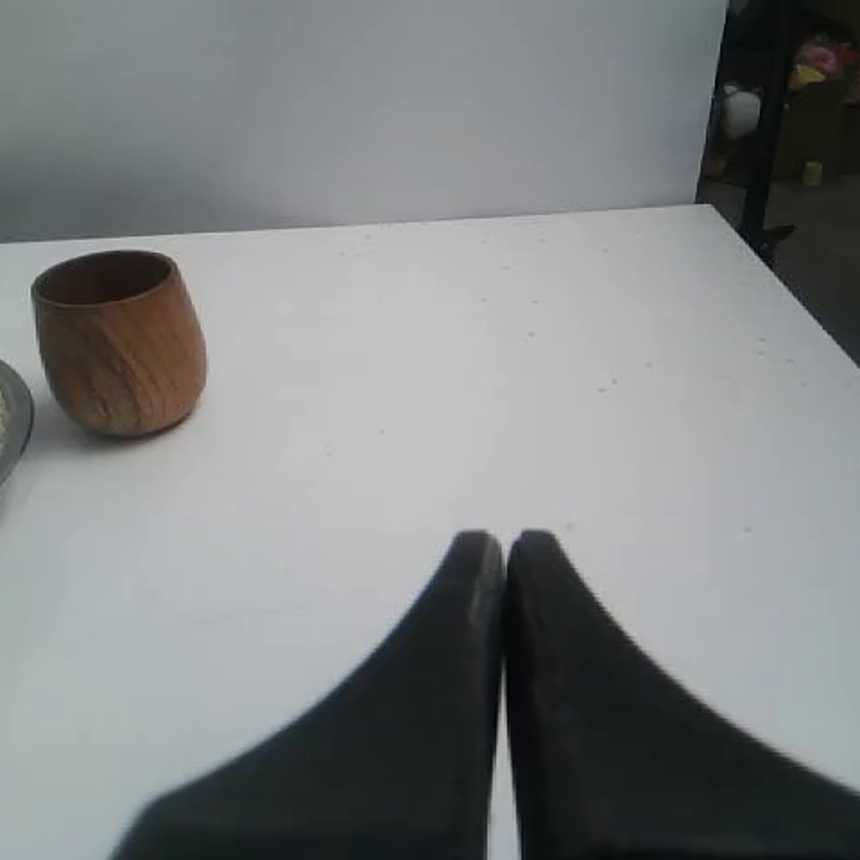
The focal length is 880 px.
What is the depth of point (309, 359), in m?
0.52
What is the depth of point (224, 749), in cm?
30.2
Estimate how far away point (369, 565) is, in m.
0.38
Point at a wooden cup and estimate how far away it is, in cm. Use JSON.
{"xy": [119, 343], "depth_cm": 41.1}
